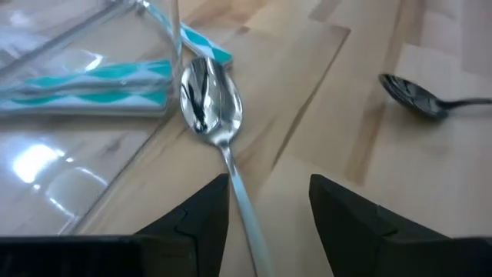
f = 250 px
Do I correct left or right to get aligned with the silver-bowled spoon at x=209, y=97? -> To line up with the silver-bowled spoon at x=209, y=97, the gripper must shift left.
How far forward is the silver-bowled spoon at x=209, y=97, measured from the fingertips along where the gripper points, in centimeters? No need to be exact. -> Measured along the approach axis, the fingertips are short of the silver-bowled spoon at x=209, y=97 by 5 centimeters.
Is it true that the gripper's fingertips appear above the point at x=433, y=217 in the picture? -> Yes.
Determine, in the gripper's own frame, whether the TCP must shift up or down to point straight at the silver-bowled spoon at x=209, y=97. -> In the gripper frame, the vertical direction toward the silver-bowled spoon at x=209, y=97 is up.
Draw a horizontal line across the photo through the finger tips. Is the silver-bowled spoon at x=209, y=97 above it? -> Yes.
